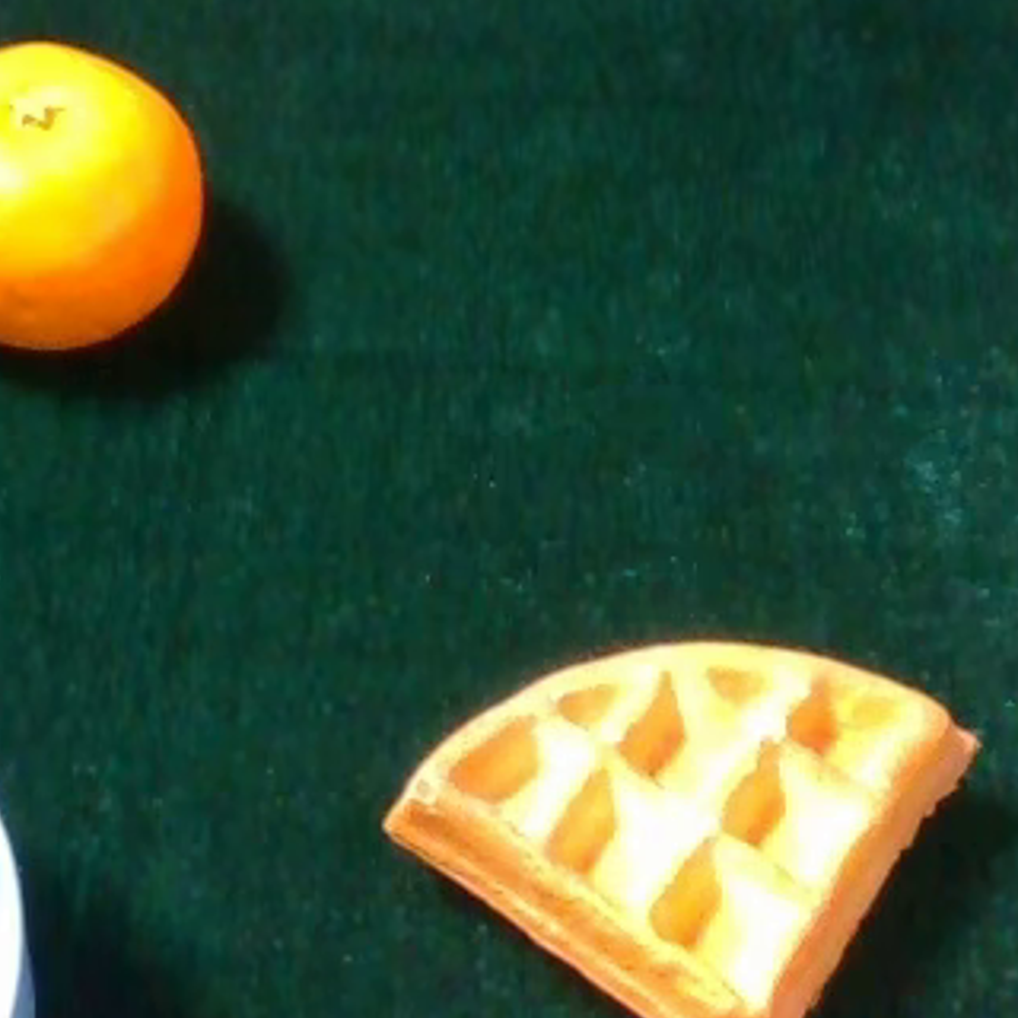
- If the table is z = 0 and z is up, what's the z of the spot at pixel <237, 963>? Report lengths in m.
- 0.000 meters
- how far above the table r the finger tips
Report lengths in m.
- 0.262 meters
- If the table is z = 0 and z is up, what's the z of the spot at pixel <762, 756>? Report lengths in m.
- 0.036 meters
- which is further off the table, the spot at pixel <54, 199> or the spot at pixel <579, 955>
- the spot at pixel <54, 199>
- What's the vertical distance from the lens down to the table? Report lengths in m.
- 0.374 meters
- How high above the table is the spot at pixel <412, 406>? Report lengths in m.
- 0.000 meters
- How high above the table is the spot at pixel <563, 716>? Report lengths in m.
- 0.034 meters
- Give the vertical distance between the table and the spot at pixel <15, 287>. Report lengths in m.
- 0.036 meters
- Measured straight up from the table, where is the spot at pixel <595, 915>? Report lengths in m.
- 0.029 meters
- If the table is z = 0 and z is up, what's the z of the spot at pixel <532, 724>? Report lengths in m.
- 0.035 meters
